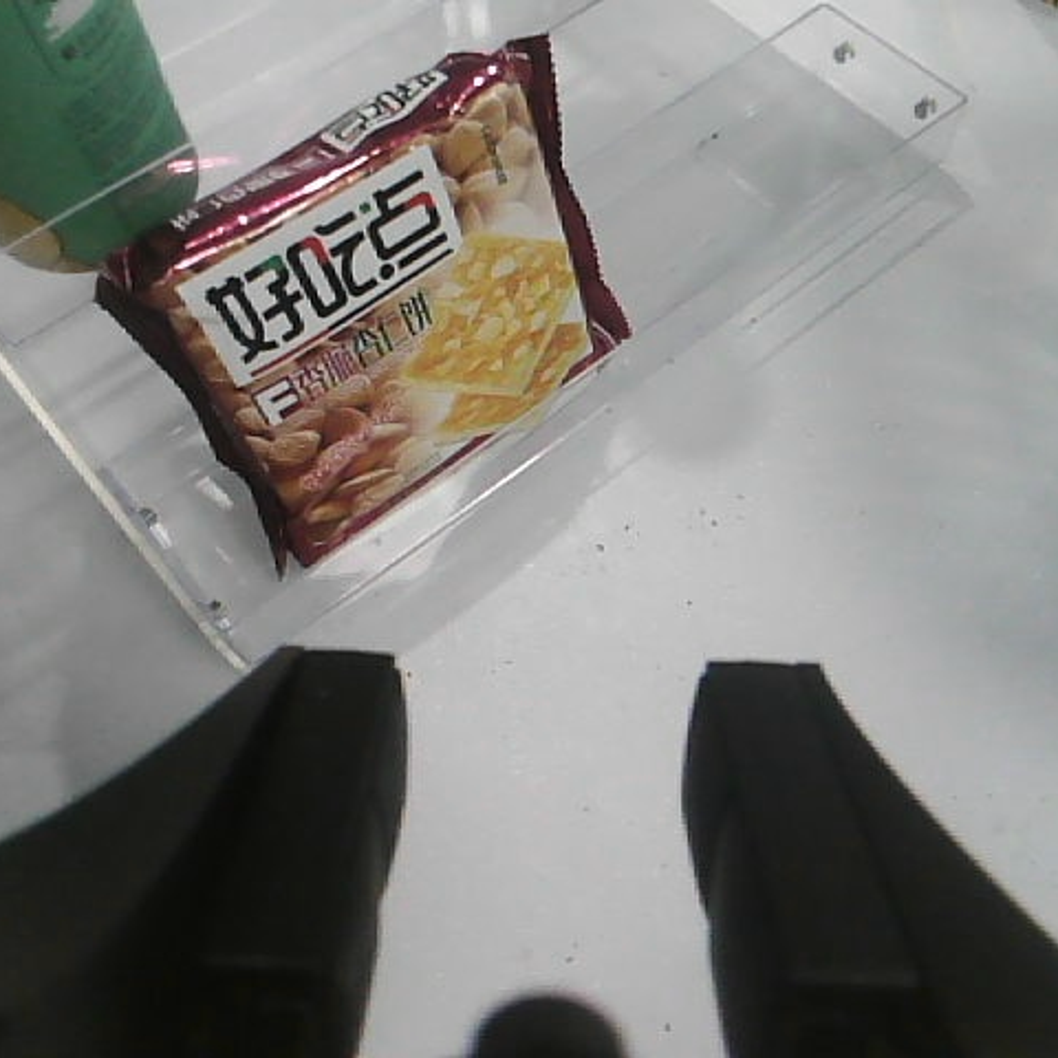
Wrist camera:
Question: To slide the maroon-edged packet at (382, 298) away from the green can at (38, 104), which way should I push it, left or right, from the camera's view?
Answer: Right.

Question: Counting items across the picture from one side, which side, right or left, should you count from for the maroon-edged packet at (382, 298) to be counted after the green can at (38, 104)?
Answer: Left.

